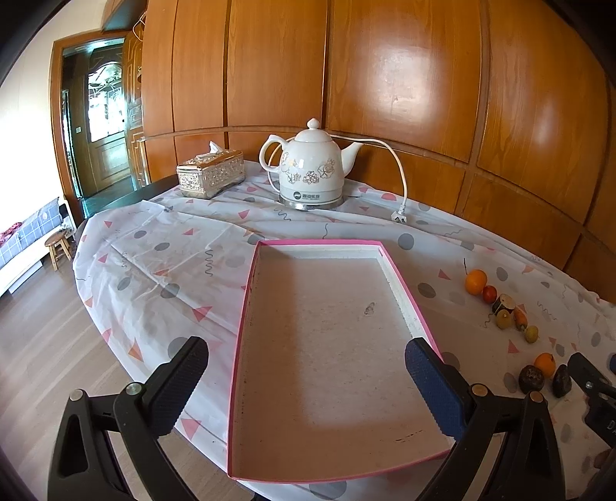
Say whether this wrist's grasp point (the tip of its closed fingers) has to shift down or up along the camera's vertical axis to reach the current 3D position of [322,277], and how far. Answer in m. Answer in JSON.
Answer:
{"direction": "up", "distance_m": 0.022}

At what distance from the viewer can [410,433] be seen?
0.157 m

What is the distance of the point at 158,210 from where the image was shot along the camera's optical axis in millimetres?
511

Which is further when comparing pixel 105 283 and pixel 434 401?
pixel 105 283

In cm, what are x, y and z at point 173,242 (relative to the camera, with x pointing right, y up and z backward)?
(-25.4, 5.0, -40.0)

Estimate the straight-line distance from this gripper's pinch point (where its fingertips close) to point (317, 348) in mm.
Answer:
115

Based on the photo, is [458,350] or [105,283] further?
[105,283]

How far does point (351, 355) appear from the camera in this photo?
0.229m

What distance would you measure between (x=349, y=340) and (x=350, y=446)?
4.54 inches

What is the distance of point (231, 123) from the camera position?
0.682m

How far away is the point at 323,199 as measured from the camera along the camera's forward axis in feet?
1.648

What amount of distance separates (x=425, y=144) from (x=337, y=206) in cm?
26.5

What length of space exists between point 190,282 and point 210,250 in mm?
84

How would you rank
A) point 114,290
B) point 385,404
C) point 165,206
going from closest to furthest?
1. point 385,404
2. point 114,290
3. point 165,206

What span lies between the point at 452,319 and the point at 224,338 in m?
0.288

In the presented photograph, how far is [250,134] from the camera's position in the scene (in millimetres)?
674

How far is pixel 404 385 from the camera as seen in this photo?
0.652 feet

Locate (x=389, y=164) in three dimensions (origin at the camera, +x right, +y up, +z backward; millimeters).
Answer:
(205, 255, -517)

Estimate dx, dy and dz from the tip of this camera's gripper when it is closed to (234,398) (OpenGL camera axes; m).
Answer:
(-0.058, -0.070, -0.034)

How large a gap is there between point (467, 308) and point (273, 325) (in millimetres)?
278

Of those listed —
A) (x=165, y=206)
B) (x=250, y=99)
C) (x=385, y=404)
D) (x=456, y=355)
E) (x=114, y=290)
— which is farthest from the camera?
(x=250, y=99)

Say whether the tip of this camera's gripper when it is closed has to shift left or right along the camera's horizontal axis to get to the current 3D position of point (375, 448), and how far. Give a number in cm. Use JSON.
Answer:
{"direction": "right", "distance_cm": 5.9}

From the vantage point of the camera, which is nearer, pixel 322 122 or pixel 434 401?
pixel 434 401

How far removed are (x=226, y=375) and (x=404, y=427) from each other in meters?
0.176

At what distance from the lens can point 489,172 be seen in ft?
1.286

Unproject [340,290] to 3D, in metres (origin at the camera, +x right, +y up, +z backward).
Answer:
(0.045, -0.029, -0.305)

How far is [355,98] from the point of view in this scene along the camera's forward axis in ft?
1.527
